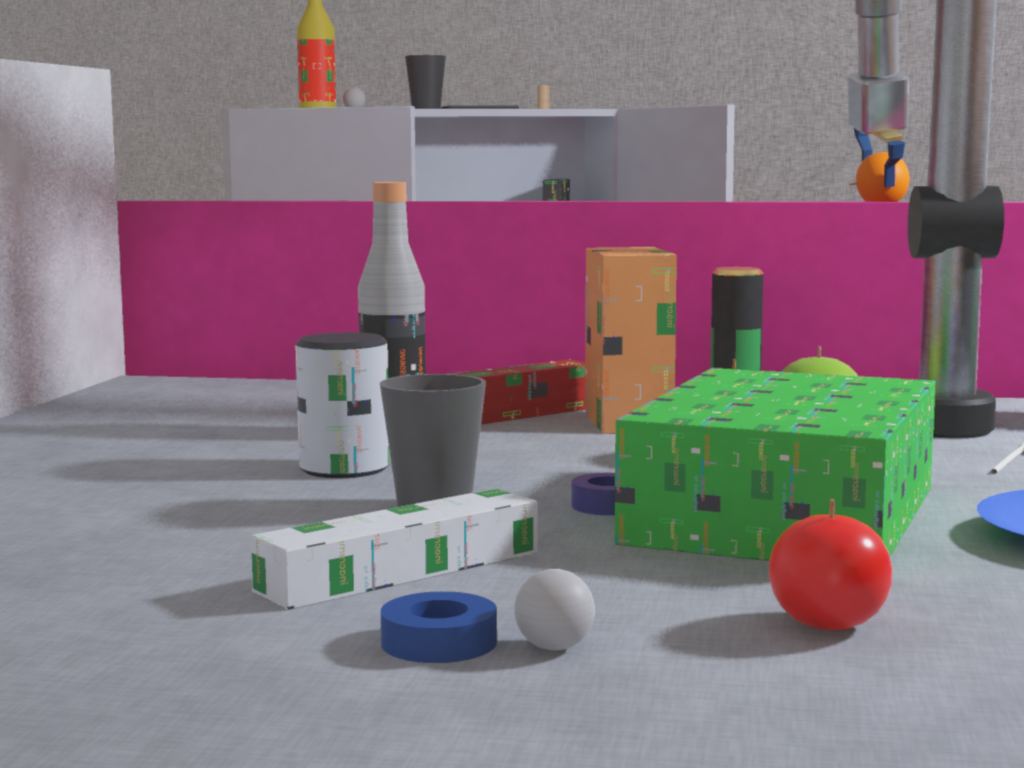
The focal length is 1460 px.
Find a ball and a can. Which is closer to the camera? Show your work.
Ball: pixel (554, 609), depth ≈ 75.7 cm
Can: pixel (341, 404), depth ≈ 116.4 cm
Comparison: 75.7 < 116.4
Closer to the camera: ball
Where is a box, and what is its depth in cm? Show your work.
Position in the image: (391, 547)
Opposite edges: (252, 575), (536, 521)
Span in pixels = sqrt((536 - 252)^2 + (575 - 521)^2) = 289 px
Actual span ≈ 19.1 cm
Depth = focal length * actual span / span in pixels = 1460 * 19.1 / 289 = 96.5 cm
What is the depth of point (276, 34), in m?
4.84
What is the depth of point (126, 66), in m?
5.19
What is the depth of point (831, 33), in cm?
393.4
